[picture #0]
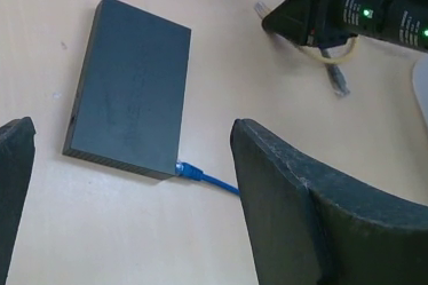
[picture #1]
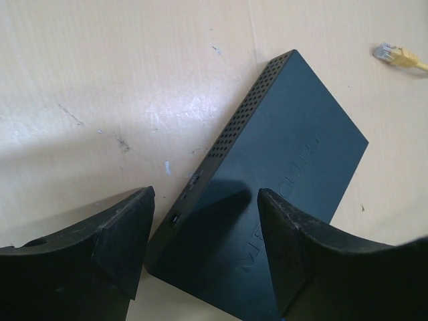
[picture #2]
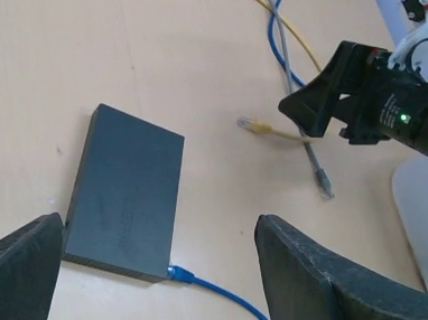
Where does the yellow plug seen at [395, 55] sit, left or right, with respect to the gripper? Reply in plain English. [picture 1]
For alignment with the yellow plug seen at [395, 55], the direction of travel is right.
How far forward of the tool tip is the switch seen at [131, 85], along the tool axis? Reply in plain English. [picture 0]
The along-axis distance from the fingertips to the switch seen at [131, 85] works out to 0.174 metres.
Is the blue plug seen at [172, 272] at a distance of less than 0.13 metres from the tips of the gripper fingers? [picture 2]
no
